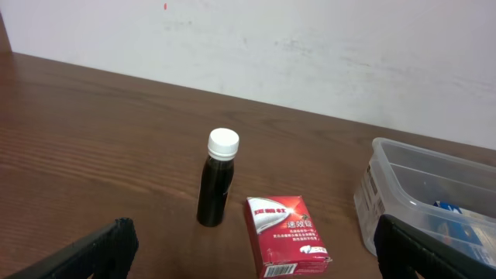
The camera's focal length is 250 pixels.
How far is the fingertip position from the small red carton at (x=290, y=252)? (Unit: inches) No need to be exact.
around 7in
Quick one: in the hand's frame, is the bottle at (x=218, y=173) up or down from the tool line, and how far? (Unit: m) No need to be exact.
down: 0.07m
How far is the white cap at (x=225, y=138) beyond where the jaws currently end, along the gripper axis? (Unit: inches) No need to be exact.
around 6in
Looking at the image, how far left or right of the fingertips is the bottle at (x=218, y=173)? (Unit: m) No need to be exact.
left: 0.03m
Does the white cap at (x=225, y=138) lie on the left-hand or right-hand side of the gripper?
left
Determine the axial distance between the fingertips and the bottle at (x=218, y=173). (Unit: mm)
around 139mm
